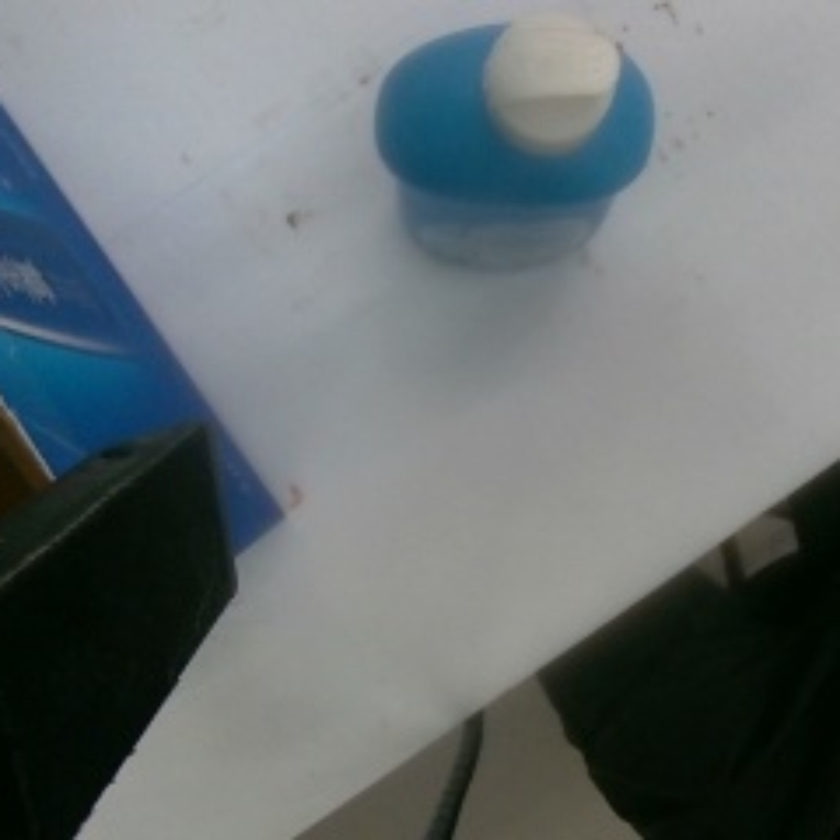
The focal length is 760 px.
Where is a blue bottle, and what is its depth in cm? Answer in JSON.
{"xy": [516, 141], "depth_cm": 20.0}
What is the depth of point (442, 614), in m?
0.390
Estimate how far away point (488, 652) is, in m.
0.394
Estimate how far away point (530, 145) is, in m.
0.199
